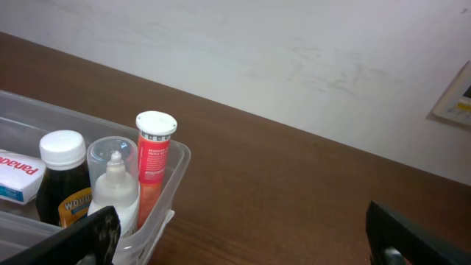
Operator: how far sideways is the container at (32, 118) from the tool tip
[centimetres] Spell it out.
Robot: left twenty-three centimetres
Operator: If you want to line up with the white red-lettered pack at (22, 168), is it a left or a right move?
Robot: left
Operator: How far ahead, along the approach direction, is the container at (32, 118) from the gripper fingers? [centimetres] Spell it out.
Robot: seventeen centimetres
Operator: If we only count the gripper's forward direction, how far is the white red-lettered pack at (22, 168) from the fingertips? [centimetres] Spell it out.
Robot: fifteen centimetres
